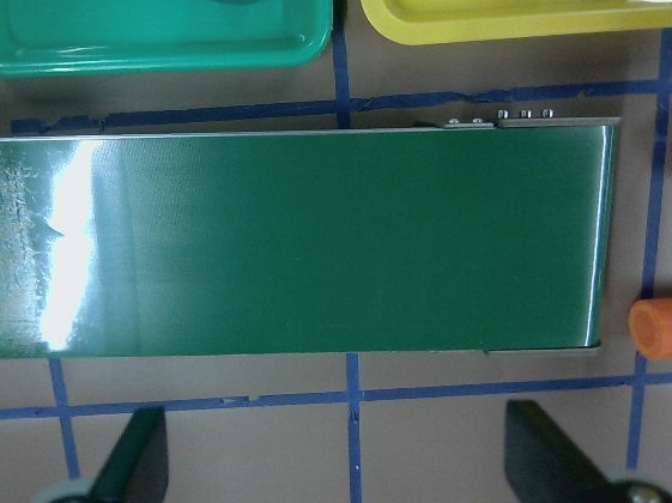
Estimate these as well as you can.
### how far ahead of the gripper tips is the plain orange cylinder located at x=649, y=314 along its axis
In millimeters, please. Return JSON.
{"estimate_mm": 259}

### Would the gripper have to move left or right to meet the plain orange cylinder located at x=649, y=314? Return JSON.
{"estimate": "right"}

